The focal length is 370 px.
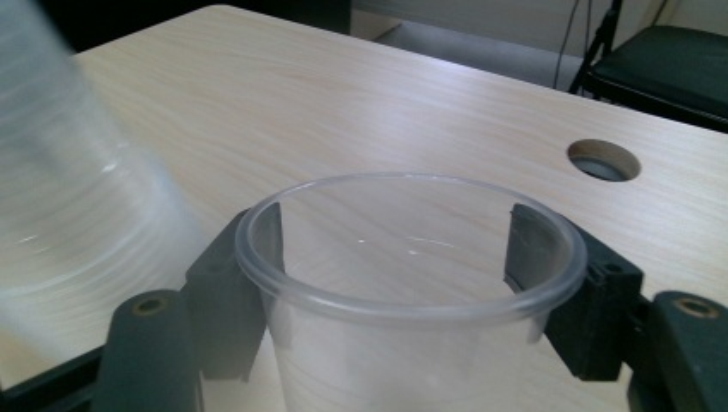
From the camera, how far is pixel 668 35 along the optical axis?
37.16 inches

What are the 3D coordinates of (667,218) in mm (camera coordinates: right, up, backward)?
(191, -8, -232)

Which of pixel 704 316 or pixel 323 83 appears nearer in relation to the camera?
pixel 704 316

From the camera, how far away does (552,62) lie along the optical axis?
149.0 cm

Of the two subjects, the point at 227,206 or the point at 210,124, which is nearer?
the point at 227,206

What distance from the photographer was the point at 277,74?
38.6cm

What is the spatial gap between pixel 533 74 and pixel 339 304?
1663 mm

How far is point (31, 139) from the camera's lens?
0.091 metres

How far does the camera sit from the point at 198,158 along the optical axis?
29.1 centimetres

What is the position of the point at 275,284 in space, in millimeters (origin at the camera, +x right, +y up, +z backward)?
(-16, -14, -67)

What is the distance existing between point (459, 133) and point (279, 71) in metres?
0.206

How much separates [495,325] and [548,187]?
0.220m

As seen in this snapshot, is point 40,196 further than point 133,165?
No

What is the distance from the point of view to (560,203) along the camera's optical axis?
24.5 centimetres

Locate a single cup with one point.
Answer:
[411,258]

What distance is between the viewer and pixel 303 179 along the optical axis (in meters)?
0.269

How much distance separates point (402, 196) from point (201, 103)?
0.940 ft

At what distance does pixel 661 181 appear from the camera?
0.256 metres
